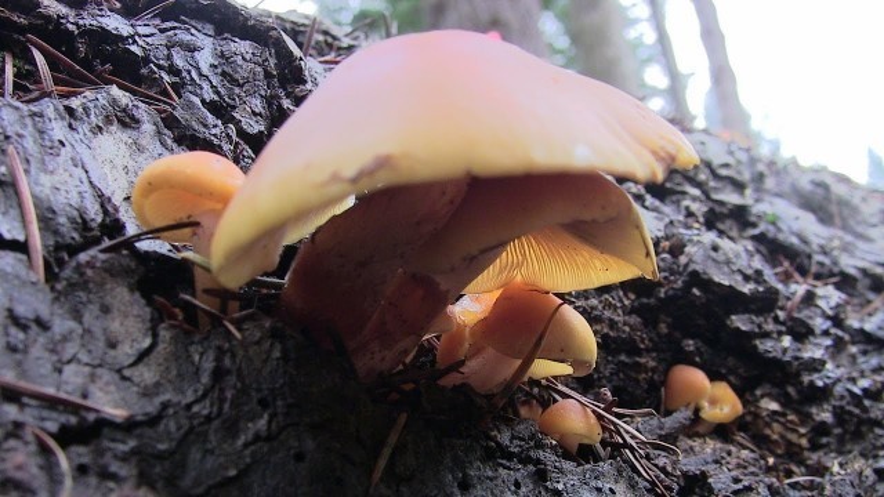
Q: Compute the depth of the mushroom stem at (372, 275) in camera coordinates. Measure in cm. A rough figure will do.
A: 13 centimeters.
